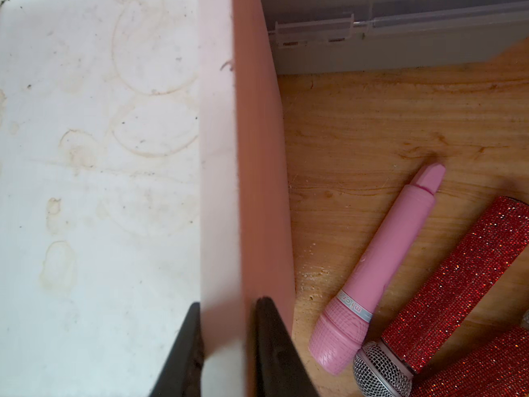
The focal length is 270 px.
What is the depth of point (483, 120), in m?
0.307
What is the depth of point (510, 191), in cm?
29.1
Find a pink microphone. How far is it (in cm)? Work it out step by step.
Location: (343, 323)
Edge pixels: (322, 366), (425, 166)
Size in the image = sqrt((425 - 322)**2 + (366 - 166)**2) = 225 px
Real size ~ 22.6 cm
Depth = focal length * real size / size in the image = 270 * 22.6 / 225 = 27.1 cm
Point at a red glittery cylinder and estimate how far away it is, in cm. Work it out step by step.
Location: (510, 223)
Edge pixels: (397, 356), (526, 204)
Size in the image = sqrt((526 - 397)**2 + (356 - 204)**2) = 199 px
Real size ~ 18.2 cm
Depth = focal length * real size / size in the image = 270 * 18.2 / 199 = 24.7 cm
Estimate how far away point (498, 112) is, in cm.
30.5
